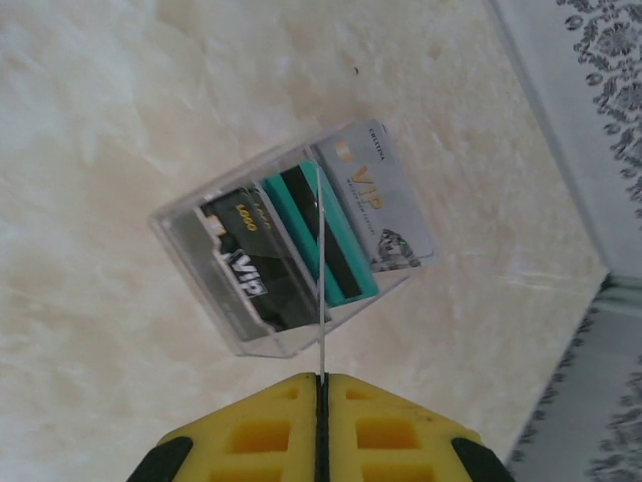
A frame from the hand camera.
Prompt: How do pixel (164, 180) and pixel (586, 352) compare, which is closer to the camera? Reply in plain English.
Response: The nearer one is pixel (164, 180).

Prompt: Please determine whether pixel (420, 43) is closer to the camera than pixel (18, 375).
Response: no

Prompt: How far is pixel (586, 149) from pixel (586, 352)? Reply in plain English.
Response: Close to 0.274m.

